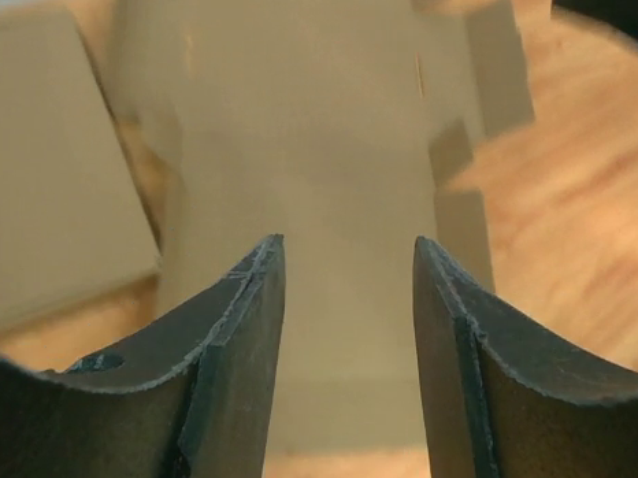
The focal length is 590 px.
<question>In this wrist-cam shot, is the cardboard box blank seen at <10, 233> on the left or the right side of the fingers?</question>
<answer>It's left for the cardboard box blank seen at <10, 233>.</answer>
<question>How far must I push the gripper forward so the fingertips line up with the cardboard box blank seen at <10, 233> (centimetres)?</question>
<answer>16.5cm forward.</answer>
